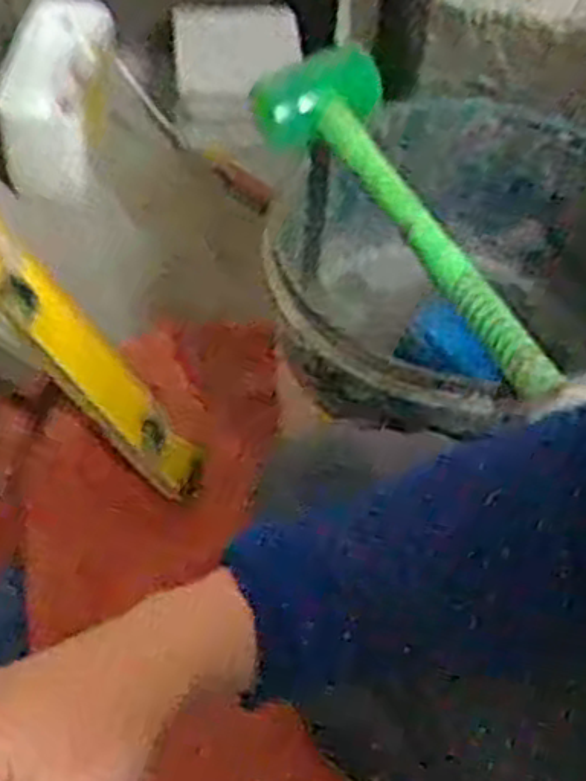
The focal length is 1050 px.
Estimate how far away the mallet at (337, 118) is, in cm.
80.5
